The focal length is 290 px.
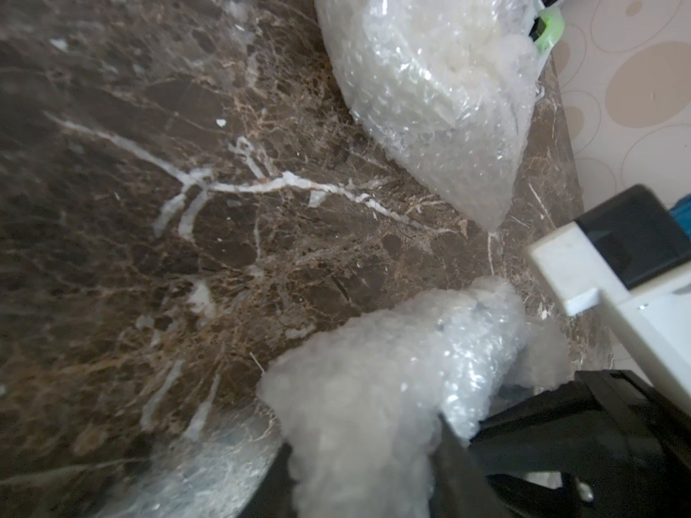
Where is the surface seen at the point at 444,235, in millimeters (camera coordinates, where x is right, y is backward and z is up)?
(78, -222, 17)

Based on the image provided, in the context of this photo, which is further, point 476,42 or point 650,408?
point 476,42

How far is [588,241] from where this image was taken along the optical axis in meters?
0.105

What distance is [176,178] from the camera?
0.129 meters

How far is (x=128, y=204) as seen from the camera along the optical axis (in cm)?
11.9

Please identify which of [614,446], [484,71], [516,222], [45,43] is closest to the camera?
[614,446]

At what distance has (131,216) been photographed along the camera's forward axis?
0.390 ft

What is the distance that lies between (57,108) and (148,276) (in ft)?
0.205

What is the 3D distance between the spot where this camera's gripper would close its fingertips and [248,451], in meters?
0.065

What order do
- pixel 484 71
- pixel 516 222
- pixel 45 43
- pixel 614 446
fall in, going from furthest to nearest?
pixel 516 222
pixel 484 71
pixel 45 43
pixel 614 446

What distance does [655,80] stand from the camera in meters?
0.382

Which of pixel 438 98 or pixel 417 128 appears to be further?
pixel 417 128

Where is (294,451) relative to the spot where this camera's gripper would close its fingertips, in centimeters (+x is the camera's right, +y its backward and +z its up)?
(-2.1, 1.9, 0.4)

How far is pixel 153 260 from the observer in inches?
4.74

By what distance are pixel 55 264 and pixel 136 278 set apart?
0.022m

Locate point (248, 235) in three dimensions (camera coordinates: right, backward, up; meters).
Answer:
(-0.045, -0.142, 0.011)

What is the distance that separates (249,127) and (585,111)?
56.7 cm

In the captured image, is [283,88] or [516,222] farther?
[516,222]

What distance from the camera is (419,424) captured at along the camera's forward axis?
0.079 m

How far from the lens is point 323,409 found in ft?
0.255

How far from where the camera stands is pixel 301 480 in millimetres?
70

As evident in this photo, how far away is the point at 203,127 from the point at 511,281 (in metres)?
0.271

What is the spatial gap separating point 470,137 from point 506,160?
24mm

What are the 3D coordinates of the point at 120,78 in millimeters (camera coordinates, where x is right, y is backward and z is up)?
(-89, -123, 67)

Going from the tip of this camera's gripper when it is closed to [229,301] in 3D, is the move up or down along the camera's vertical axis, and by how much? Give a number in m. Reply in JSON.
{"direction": "up", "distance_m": 0.033}

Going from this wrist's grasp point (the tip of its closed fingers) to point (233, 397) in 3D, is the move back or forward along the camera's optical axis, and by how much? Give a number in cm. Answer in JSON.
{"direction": "forward", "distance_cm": 3.4}

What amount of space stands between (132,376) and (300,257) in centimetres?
7.9
